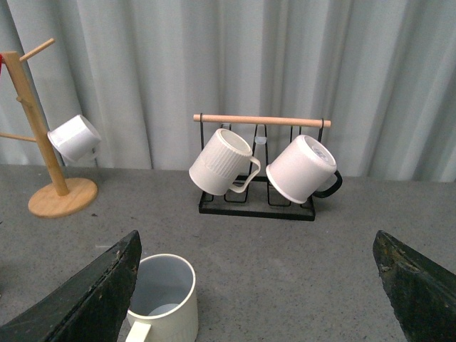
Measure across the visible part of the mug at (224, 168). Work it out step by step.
Real size ≈ 11.4 cm
Edge pixels: (207, 193), (244, 141)
Apparent size = √((244 - 207)² + (193 - 141)²) = 64 px
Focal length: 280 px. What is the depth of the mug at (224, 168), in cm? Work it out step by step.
Depth = focal length × real size / apparent size = 280 × 11.4 / 64 = 49.9 cm
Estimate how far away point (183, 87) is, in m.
0.60
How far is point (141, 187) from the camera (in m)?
0.63
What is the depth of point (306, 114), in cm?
62.8
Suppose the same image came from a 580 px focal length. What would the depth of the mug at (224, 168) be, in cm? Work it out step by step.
Depth = focal length × real size / apparent size = 580 × 11.4 / 64 = 103.3 cm
